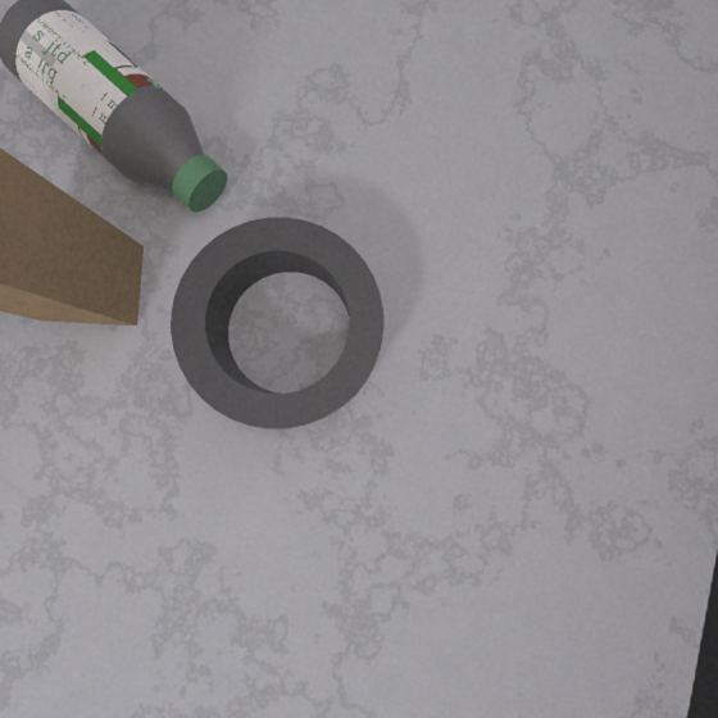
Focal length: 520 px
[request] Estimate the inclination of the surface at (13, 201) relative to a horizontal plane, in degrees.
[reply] 90 deg.
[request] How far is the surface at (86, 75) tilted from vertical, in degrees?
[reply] 90 deg.
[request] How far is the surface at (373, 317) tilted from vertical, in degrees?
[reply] 90 deg.
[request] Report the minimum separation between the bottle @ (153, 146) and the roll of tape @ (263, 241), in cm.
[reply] 3.1 centimetres.
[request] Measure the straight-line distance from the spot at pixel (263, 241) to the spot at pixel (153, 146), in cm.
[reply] 8.1 centimetres.
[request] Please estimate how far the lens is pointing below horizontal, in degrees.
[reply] 86 deg.
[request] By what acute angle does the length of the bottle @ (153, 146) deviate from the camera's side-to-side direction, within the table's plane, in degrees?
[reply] 42 deg.
